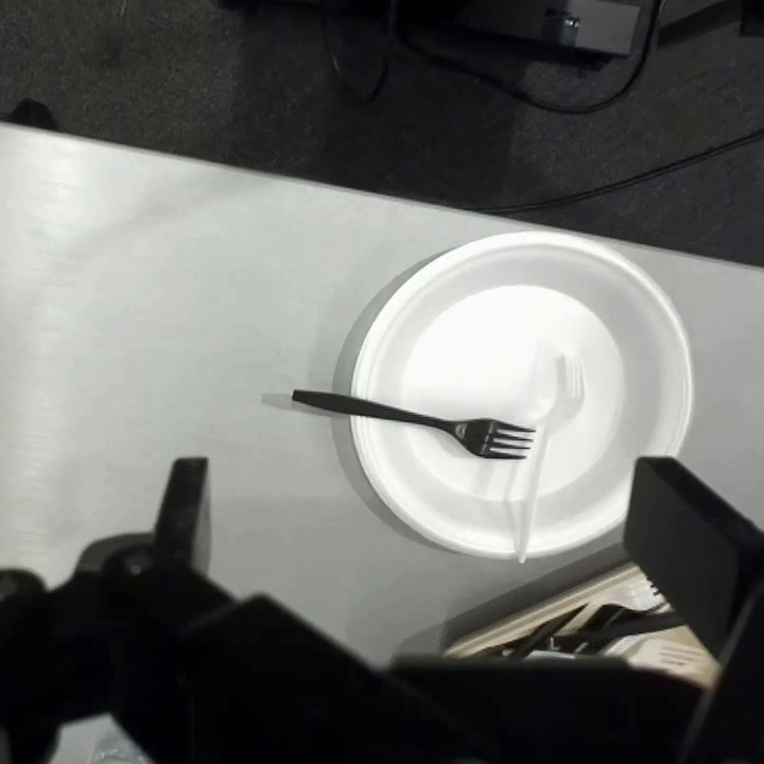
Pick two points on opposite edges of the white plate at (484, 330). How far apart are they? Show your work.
Actual size: about 22.8 cm
Edges: (395, 515), (641, 269)
Size in pixels = sqrt((641 - 395)^2 + (515 - 269)^2) = 348 px
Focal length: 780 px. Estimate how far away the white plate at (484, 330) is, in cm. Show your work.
Depth = focal length * actual size / size in pixels = 780 * 22.8 / 348 = 51.1 cm
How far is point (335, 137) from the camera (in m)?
1.255
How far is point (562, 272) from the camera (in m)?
0.515
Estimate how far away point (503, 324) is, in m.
0.530
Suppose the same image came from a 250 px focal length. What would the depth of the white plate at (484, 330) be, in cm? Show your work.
Depth = focal length * actual size / size in pixels = 250 * 22.8 / 348 = 16.4 cm
